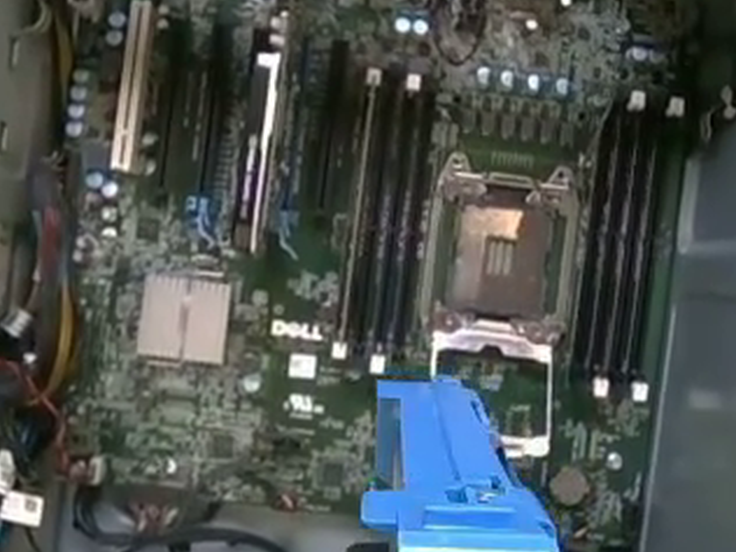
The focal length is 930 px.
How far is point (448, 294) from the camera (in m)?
0.48
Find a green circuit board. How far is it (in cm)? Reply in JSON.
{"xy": [343, 168], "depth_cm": 47.9}
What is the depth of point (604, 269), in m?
0.48
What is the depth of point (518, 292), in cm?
47.8
